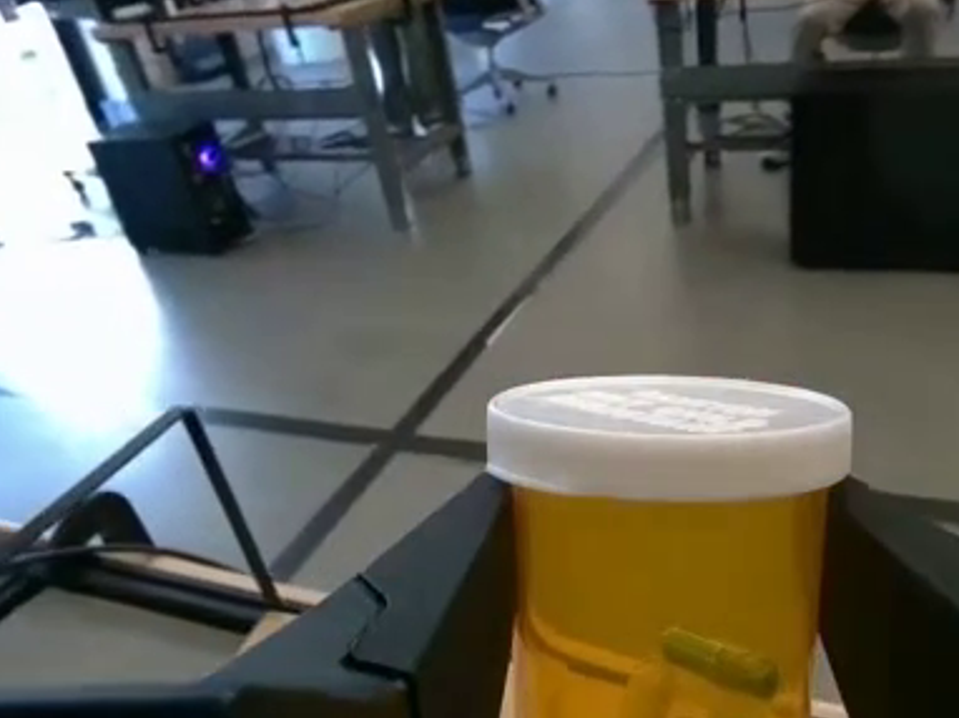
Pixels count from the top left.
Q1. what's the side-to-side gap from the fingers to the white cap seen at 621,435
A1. Something like 9 mm left.

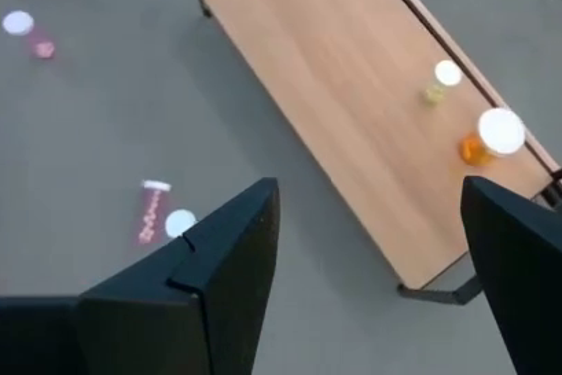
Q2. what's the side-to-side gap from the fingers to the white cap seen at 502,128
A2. Something like 139 mm right.

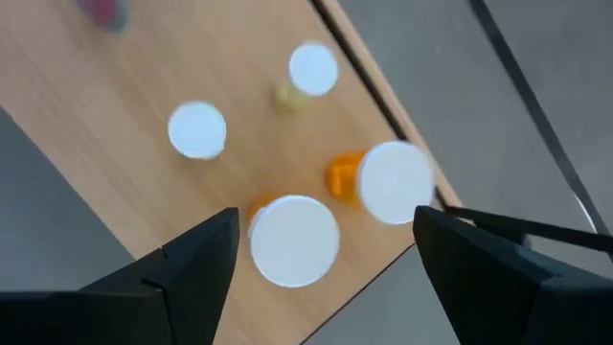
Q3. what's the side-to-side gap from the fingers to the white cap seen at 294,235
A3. Something like 15 mm left.

